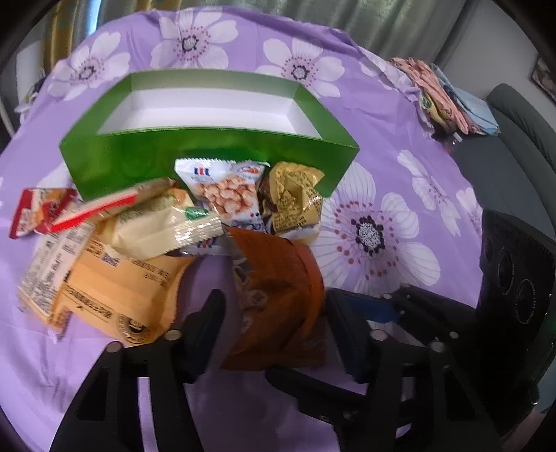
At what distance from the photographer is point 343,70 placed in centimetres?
42.8

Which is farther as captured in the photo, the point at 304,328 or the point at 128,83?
the point at 128,83

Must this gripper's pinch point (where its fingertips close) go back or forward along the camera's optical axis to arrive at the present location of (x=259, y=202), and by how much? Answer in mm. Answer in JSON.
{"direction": "forward", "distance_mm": 35}

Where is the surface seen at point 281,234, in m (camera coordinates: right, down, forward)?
(0.004, -0.002, 0.153)

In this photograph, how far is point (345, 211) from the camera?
0.225 metres

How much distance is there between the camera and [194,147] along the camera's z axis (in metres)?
0.140

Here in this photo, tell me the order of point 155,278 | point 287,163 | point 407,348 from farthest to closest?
point 287,163
point 155,278
point 407,348

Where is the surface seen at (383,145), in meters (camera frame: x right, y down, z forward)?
(0.226, -0.193, 0.379)

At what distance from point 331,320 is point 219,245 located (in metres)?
0.083

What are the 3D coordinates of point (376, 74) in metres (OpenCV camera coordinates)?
(0.291, -0.472, 0.435)

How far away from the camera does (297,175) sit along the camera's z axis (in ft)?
0.521

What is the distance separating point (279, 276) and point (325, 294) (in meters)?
0.026

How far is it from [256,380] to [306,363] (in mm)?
33

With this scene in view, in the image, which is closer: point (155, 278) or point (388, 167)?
point (155, 278)

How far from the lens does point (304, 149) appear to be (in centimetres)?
16.6

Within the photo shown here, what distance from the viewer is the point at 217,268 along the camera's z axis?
15.0 cm

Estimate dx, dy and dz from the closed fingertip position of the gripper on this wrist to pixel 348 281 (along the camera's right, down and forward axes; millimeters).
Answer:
(62, 2, 43)

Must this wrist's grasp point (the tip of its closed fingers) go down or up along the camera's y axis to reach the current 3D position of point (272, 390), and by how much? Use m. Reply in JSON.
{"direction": "down", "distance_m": 0.061}

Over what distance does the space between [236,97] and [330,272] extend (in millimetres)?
284

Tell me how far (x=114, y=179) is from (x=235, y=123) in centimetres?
19.1

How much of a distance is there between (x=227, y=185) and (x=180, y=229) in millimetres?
43

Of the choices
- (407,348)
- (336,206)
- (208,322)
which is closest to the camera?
(407,348)

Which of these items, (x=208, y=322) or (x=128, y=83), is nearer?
(x=208, y=322)

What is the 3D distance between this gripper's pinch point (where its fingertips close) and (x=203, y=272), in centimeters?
5.4

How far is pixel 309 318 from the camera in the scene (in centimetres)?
10.4

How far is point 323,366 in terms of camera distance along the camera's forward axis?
0.127 m

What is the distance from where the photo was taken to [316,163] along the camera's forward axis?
182 mm
